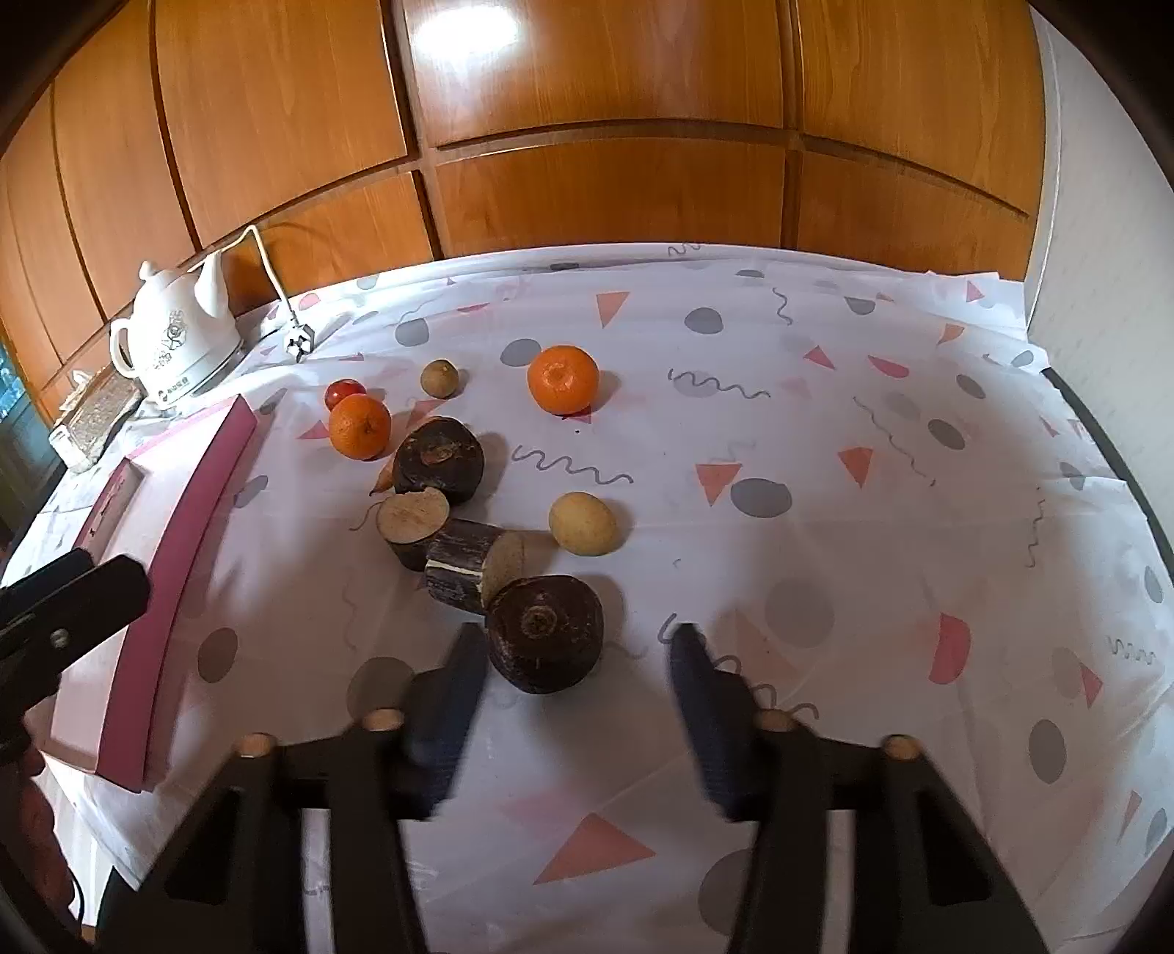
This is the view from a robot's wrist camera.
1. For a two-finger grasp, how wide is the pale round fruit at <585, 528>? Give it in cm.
2.8 cm.
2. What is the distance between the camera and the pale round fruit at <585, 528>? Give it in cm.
18.1 cm.
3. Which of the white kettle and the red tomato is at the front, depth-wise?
The red tomato.
